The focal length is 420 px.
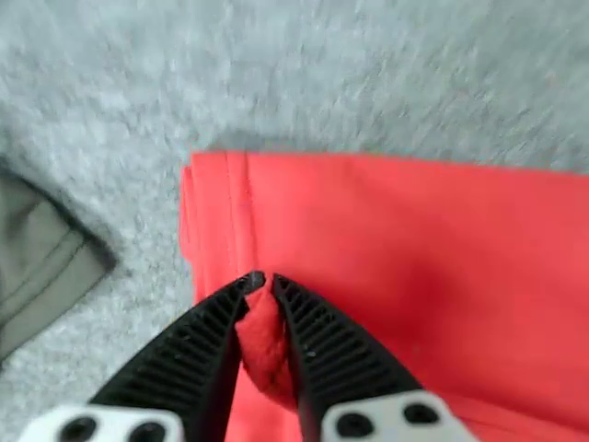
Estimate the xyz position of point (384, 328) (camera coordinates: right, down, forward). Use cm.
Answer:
(3.5, 3.9, 14.6)

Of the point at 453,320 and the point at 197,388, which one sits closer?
the point at 197,388

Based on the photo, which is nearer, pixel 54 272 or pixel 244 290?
pixel 244 290

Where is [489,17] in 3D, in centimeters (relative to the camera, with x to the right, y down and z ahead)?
(6.6, -6.4, 13.5)

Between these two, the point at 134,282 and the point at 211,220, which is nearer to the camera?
the point at 211,220

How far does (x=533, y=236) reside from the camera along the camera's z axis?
13.8 cm

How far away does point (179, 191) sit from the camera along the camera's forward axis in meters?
0.151

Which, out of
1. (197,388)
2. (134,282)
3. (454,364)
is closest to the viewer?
(197,388)

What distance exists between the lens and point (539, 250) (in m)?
0.139

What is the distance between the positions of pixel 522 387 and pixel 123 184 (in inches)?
6.05

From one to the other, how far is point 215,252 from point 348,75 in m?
0.074

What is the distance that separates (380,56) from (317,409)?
0.109 metres

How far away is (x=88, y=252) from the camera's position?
155mm

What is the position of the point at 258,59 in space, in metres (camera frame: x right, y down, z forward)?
(-0.008, -0.051, 0.137)

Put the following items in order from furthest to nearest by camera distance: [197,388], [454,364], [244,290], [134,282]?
[134,282]
[454,364]
[244,290]
[197,388]

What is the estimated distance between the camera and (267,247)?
142mm

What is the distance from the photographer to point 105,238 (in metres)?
0.158

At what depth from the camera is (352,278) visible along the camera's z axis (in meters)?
0.144

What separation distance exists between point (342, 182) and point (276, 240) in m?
0.029

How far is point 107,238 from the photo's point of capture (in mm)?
158

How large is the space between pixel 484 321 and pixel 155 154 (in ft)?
0.420

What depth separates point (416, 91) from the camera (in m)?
0.142

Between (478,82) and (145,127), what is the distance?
114 millimetres
